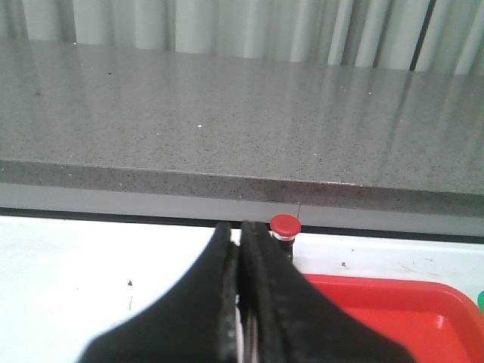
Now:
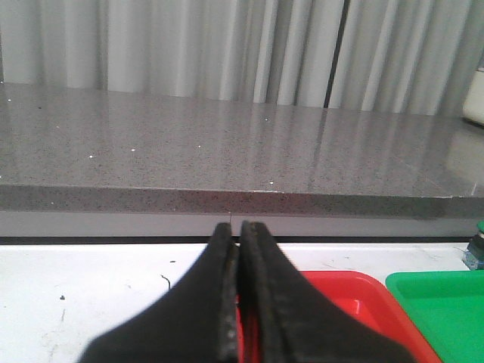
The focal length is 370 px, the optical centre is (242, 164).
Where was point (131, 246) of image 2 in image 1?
[196, 229]
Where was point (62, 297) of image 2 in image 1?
[130, 283]
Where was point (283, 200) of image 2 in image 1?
[360, 194]
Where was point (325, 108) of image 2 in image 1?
[411, 71]
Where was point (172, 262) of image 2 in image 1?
hidden
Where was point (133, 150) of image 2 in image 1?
[199, 126]
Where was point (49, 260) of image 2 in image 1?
[118, 240]
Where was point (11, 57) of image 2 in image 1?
[83, 18]
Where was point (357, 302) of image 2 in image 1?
[440, 318]
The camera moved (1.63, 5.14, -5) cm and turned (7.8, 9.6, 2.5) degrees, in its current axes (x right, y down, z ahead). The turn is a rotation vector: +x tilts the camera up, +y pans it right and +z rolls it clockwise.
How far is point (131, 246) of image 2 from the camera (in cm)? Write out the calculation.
Same point in image 1: (196, 229)
Lens distortion: small
Without the rotation = (196, 229) rotated by (-7.8, -9.6, -2.5) degrees = (132, 290)
Parallax in y = 290 - 246 = 44 px
Pixels from centre = 290 - 164 = 126 px
Depth = (focal length * move down - pixels from centre * move ahead) / parallax = (370 * 5.14 - 126 * (-5)) / 44 = (1901.8 - (-630)) / 44 = 2531.8 / 44 = 57.5 cm
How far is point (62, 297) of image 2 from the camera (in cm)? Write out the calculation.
Same point in image 1: (130, 283)
Lens distortion: small
Without the rotation = (130, 283) rotated by (-7.8, -9.6, -2.5) degrees = (56, 359)
Parallax in y = 359 - 297 = 62 px
Pixels from centre = 359 - 164 = 195 px
Depth = (focal length * move down - pixels from centre * move ahead) / parallax = (370 * 5.14 - 195 * (-5)) / 62 = (1901.8 - (-975)) / 62 = 2876.8 / 62 = 46.4 cm
